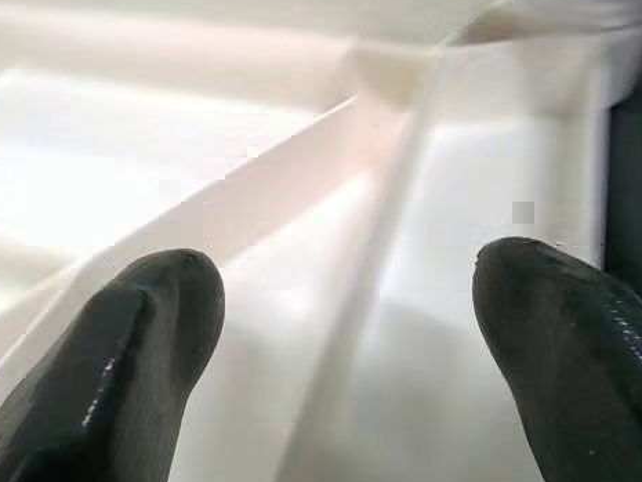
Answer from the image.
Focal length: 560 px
Quick one: depth of point [264, 218]?
around 17.0 cm
How far would I have to move to get from point [506, 195] to point [264, 218] in a straight line?
around 7.2 cm
Give me the range from the camera to point [506, 195].
around 16.7 cm
what's the real distance point [608, 286] to point [111, 95]
around 20.8 cm
At what distance from the camera does point [608, 286] appear?
around 7.4 cm
